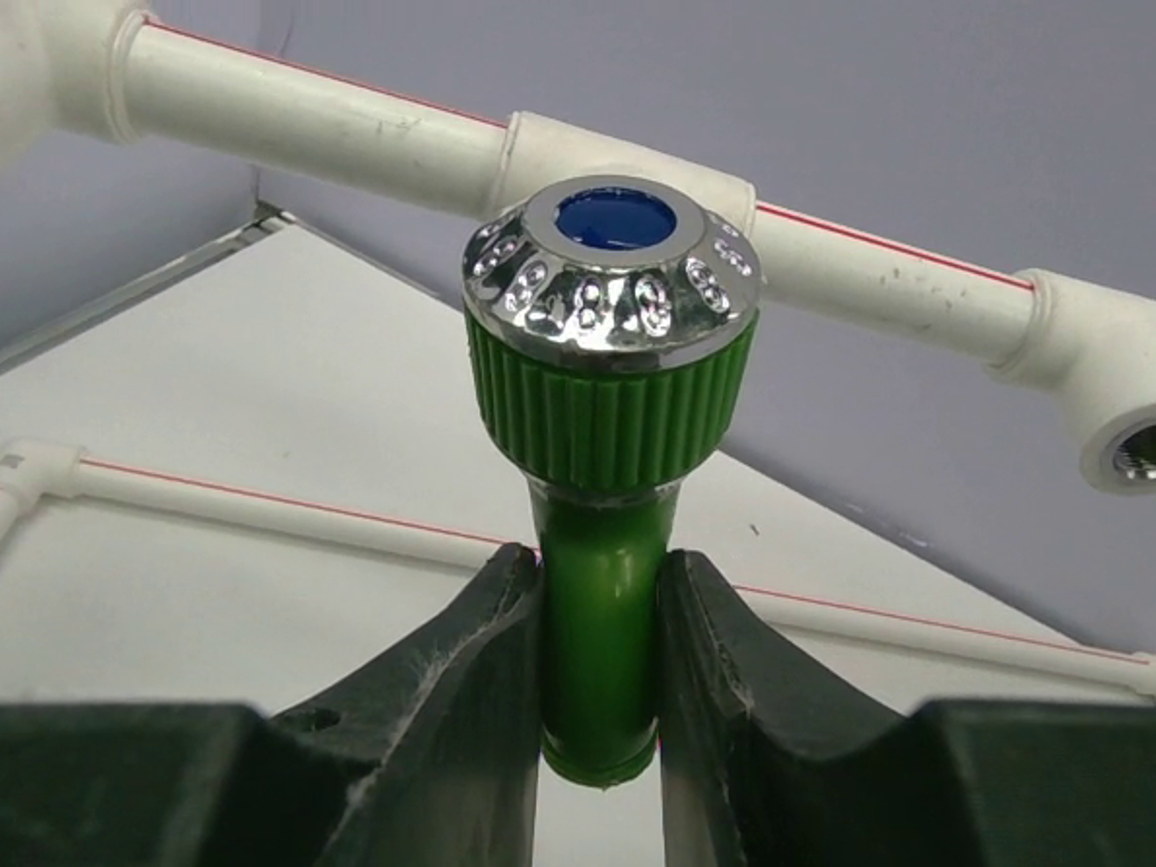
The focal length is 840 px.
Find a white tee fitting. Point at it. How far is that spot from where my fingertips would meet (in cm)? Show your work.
Where the fingertips would meet: at (603, 565), depth: about 14.9 cm
White tee fitting: at (1135, 360), depth: about 21.6 cm
Forward = object depth - fingertip depth = 21.6 - 14.9 = 6.7 cm
Right of the fingertips: about 13.7 cm
Down from the fingertips: about -4.5 cm
Total distance = sqrt(forward^2 + right^2 + down^2) = sqrt(6.7^2 + 13.7^2 + (-4.5)^2) = 15.9 cm
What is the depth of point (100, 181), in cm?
66.5
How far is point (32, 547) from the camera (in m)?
0.509
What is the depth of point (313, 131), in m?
0.195
